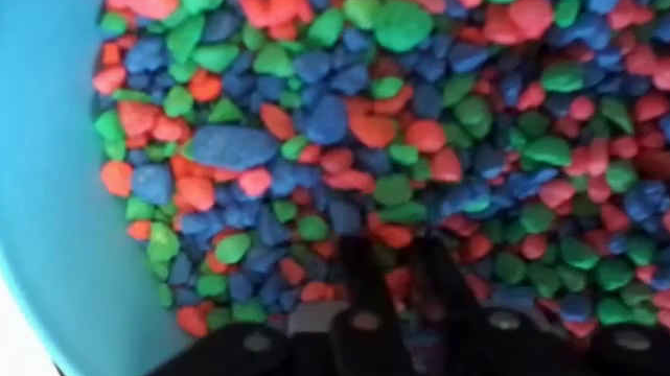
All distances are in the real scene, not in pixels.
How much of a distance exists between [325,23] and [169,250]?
0.063 metres

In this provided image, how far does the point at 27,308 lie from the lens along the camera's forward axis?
0.145 metres

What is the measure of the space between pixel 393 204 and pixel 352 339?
48 millimetres

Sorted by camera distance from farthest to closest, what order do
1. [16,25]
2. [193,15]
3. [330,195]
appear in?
[330,195] > [193,15] > [16,25]

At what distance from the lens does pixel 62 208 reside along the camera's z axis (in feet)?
0.499

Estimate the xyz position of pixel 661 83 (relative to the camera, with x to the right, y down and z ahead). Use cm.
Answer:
(6.4, -2.1, 16.1)

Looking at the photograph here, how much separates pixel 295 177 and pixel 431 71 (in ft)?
0.113

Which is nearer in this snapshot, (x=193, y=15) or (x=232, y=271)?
(x=193, y=15)

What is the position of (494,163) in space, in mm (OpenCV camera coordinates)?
(33, -5, 164)

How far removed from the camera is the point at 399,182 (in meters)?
0.161

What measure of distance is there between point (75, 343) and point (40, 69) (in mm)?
57

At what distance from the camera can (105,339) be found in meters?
0.161

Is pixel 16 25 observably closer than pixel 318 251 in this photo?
Yes

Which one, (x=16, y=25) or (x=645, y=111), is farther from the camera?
(x=645, y=111)

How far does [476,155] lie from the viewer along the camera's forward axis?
164 mm

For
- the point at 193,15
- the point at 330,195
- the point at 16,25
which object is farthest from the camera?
the point at 330,195

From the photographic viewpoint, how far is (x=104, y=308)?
0.163m

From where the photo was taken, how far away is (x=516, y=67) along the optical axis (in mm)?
160

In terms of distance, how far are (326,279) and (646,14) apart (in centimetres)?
8.5

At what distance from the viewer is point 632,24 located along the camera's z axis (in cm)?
15.9

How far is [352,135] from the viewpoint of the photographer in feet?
0.513

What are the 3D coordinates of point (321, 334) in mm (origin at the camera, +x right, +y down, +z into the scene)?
(-3, 25, 132)
